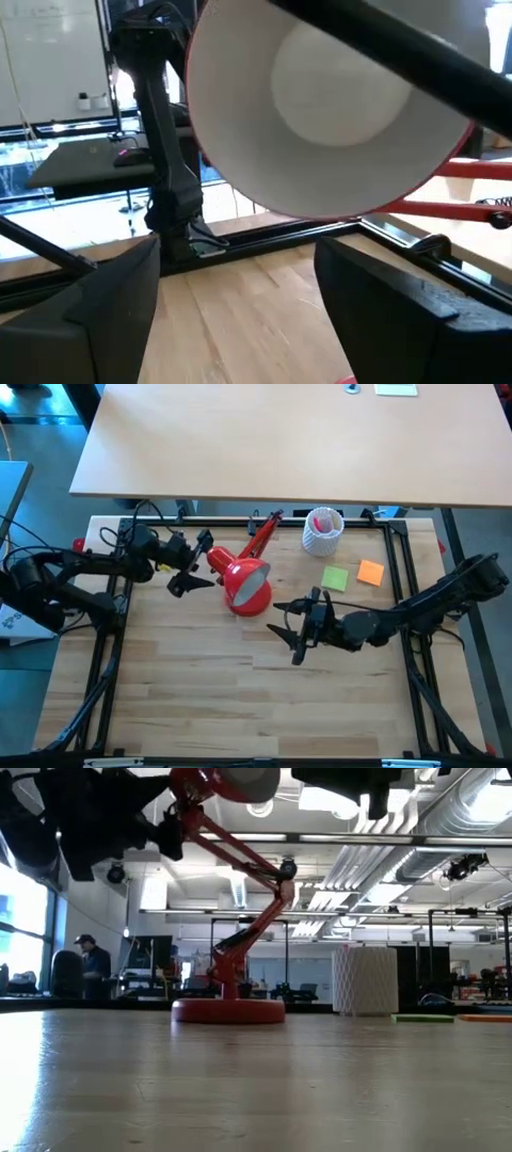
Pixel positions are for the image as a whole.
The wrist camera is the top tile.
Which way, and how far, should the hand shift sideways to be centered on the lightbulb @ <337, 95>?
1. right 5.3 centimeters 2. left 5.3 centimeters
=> 1
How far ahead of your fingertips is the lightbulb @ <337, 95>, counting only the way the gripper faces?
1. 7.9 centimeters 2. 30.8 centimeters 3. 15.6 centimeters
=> 1
